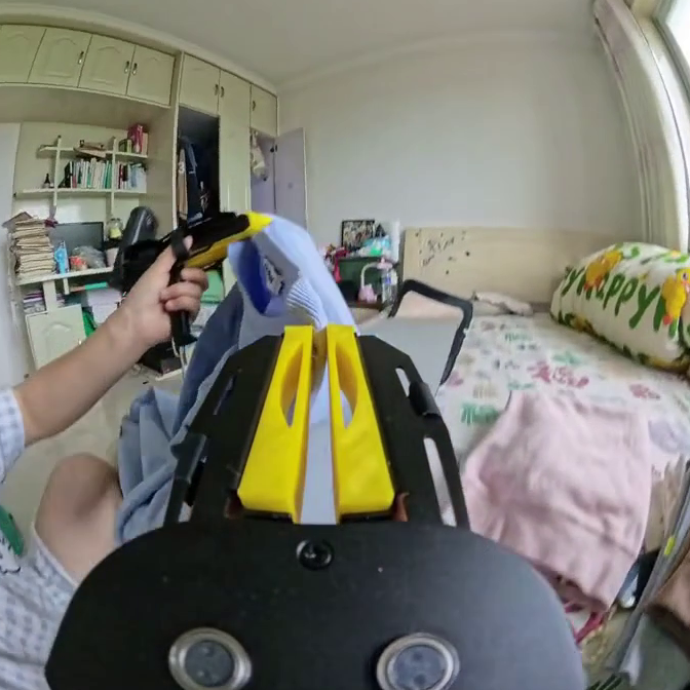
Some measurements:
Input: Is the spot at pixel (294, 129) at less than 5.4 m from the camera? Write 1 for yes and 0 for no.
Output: 1
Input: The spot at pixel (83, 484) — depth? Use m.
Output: 0.32
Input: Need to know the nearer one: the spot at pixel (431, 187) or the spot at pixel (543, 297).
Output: spot at pixel (543, 297)
